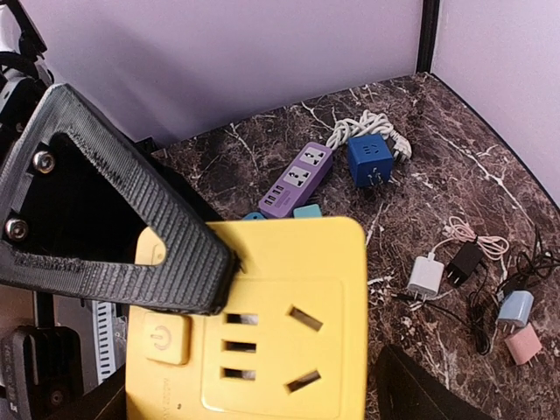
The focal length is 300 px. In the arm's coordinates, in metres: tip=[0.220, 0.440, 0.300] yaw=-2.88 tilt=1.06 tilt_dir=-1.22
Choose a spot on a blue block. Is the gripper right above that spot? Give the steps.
Blue block: pixel (370, 163)
Where the gripper would land: (272, 363)
Gap right in the picture ≈ 0.113 m
Gap up in the picture ≈ 0.296 m
Picture right, in the arm's axes = (cos(yaw), sin(yaw)) = (cos(-2.88), sin(-2.88)) = (-0.966, -0.259)
Picture up, in the arm's axes = (-sin(yaw), cos(yaw)) = (0.259, -0.966)
Move = gap right × picture right + gap up × picture up = 0.113 × (-0.966, -0.259) + 0.296 × (0.259, -0.966) = (-0.032, -0.315) m
Goal = tip + move = (0.220, 0.440) + (-0.032, -0.315) = (0.188, 0.125) m
Length of the move = √((-0.032)² + (-0.315)²) = 0.317 m
Lined up (within 0.02 m)? 0.317 ≥ 0.02, so no
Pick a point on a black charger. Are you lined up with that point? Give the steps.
Black charger: pixel (462, 262)
Where the gripper would land: (272, 363)
Gap right in the picture ≈ 0.223 m
Gap up in the picture ≈ 0.132 m
Picture right, in the arm's axes = (cos(yaw), sin(yaw)) = (cos(-2.88), sin(-2.88)) = (-0.966, -0.259)
Picture up, in the arm's axes = (-sin(yaw), cos(yaw)) = (0.259, -0.966)
Move = gap right × picture right + gap up × picture up = 0.223 × (-0.966, -0.259) + 0.132 × (0.259, -0.966) = (-0.181, -0.185) m
Goal = tip + move = (0.220, 0.440) + (-0.181, -0.185) = (0.039, 0.255) m
Length of the move = √((-0.181)² + (-0.185)²) = 0.259 m
Lined up (within 0.02 m)? 0.259 ≥ 0.02, so no
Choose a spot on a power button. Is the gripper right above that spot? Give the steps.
Power button: pixel (166, 337)
Where the gripper would land: (272, 363)
Gap right in the picture ≈ -0.019 m
Gap up in the picture ≈ 0.001 m
Picture right, in the arm's axes = (cos(yaw), sin(yaw)) = (cos(-2.88), sin(-2.88)) = (-0.966, -0.259)
Picture up, in the arm's axes = (-sin(yaw), cos(yaw)) = (0.259, -0.966)
Move = gap right × picture right + gap up × picture up = -0.019 × (-0.966, -0.259) + 0.001 × (0.259, -0.966) = (0.019, 0.004) m
Goal = tip + move = (0.220, 0.440) + (0.019, 0.004) = (0.239, 0.444) m
Length of the move = √(0.019² + 0.004²) = 0.019 m
Lined up (within 0.02 m)? 0.019 < 0.02, so yes
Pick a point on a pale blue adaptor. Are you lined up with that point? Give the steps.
Pale blue adaptor: pixel (514, 309)
Where the gripper would land: (272, 363)
Gap right in the picture ≈ 0.281 m
Gap up in the picture ≈ 0.050 m
Picture right, in the arm's axes = (cos(yaw), sin(yaw)) = (cos(-2.88), sin(-2.88)) = (-0.966, -0.259)
Picture up, in the arm's axes = (-sin(yaw), cos(yaw)) = (0.259, -0.966)
Move = gap right × picture right + gap up × picture up = 0.281 × (-0.966, -0.259) + 0.050 × (0.259, -0.966) = (-0.258, -0.121) m
Goal = tip + move = (0.220, 0.440) + (-0.258, -0.121) = (-0.038, 0.319) m
Length of the move = √((-0.258)² + (-0.121)²) = 0.285 m
Lined up (within 0.02 m)? 0.285 ≥ 0.02, so no
